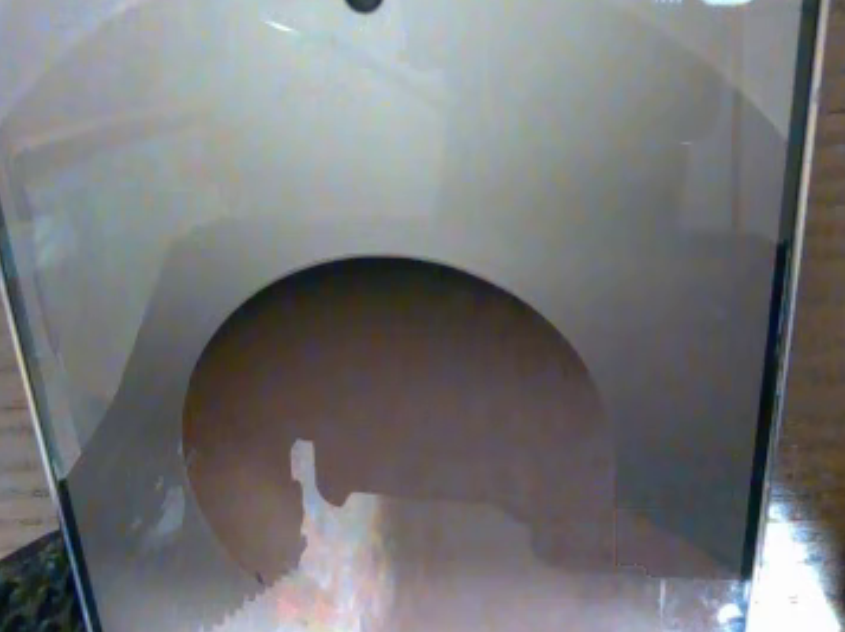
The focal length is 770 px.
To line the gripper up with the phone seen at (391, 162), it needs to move 1.1 cm to the left.
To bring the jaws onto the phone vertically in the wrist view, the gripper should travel 5.1 cm up.
